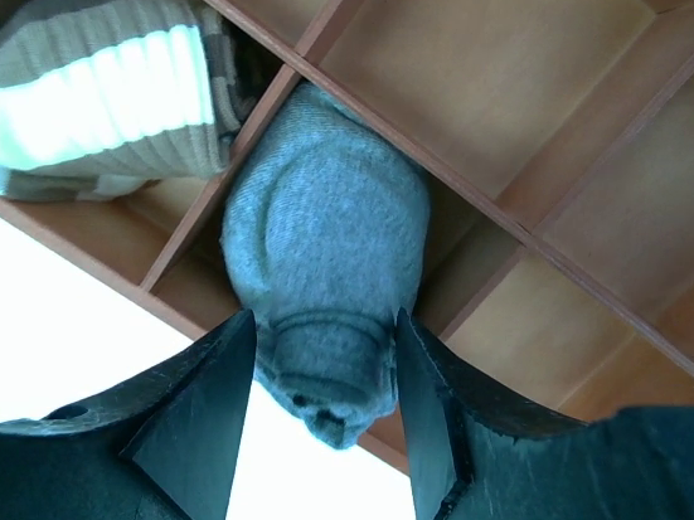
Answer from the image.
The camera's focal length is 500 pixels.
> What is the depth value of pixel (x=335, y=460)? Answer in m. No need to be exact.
0.23 m
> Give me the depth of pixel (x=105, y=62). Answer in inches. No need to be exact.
5 in
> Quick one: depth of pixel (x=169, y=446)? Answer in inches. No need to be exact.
3 in
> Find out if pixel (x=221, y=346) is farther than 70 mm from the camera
yes
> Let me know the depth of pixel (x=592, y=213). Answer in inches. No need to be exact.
7 in
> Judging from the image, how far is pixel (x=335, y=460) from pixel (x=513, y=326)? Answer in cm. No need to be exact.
10 cm
